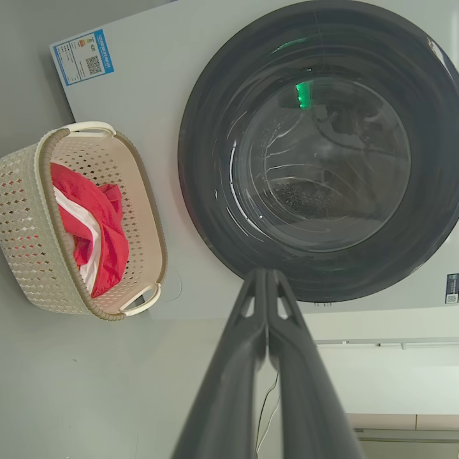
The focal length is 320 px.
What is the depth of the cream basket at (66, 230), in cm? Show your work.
Real span ≈ 22.7 cm
Opposite edges: (3, 252), (153, 202)
Apparent span = sqrt((153 - 3)^2 + (252 - 202)^2) = 158 px
Distance from the camera = focal length * real span / apparent span = 320 * 22.7 / 158 = 46.0 cm
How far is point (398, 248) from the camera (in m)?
0.495
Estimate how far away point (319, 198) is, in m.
0.541
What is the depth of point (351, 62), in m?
0.443
